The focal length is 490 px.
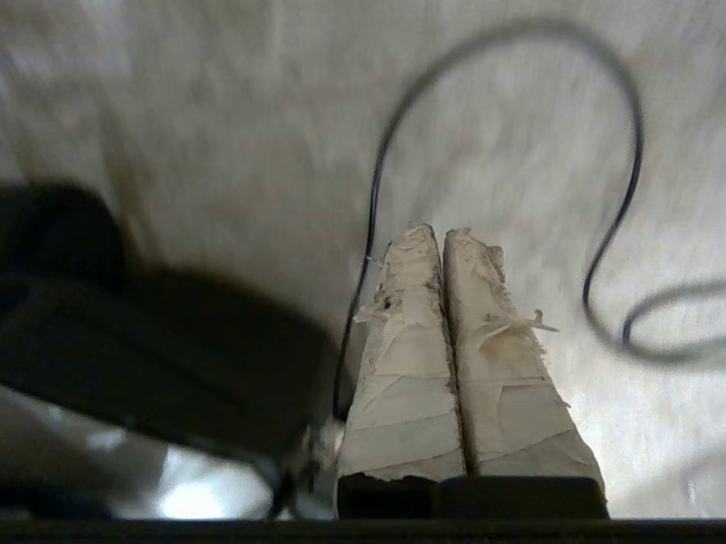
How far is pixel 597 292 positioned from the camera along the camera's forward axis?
455 millimetres

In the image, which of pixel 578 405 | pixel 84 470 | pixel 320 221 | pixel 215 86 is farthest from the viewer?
pixel 578 405

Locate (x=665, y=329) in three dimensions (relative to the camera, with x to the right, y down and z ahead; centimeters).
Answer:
(31.0, 5.9, 47.3)

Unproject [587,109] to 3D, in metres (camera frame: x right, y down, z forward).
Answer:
(0.174, -0.125, 0.363)

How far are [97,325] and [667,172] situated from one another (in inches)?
16.85

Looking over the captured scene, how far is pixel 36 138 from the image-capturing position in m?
0.43

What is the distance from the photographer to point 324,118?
1.284 feet

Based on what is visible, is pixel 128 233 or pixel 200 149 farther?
pixel 128 233

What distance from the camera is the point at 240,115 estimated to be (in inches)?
15.67

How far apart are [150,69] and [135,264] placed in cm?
19.4

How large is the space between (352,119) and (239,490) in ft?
0.91

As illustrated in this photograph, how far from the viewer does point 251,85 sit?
38.4cm

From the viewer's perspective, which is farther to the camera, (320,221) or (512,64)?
(320,221)

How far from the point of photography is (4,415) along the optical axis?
0.25 metres

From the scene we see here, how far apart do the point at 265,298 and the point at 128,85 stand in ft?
0.73

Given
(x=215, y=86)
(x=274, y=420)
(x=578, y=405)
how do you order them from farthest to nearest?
(x=578, y=405) → (x=215, y=86) → (x=274, y=420)

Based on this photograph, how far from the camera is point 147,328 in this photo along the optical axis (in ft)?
0.99

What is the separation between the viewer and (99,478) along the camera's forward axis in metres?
0.28

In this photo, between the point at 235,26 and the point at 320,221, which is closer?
the point at 235,26

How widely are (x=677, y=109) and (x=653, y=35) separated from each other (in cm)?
6.2

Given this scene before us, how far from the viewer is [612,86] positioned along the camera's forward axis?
35.1cm

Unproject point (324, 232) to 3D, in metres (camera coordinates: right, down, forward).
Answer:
(-0.035, -0.036, 0.451)

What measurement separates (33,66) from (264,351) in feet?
0.94
